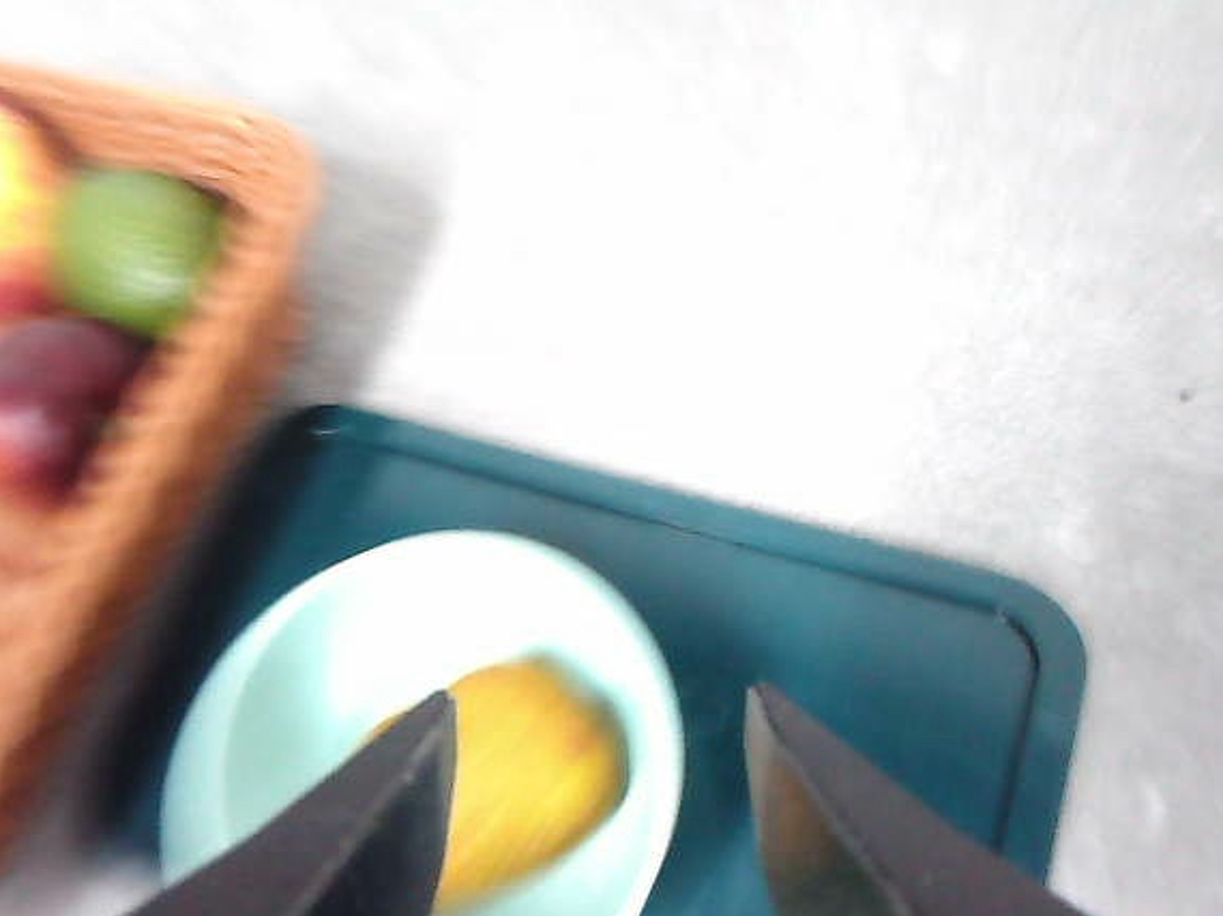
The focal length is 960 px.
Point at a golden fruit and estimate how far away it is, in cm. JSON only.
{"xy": [526, 773], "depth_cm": 24.5}
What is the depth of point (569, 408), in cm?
33.1
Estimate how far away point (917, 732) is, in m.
0.268
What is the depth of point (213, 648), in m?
0.318
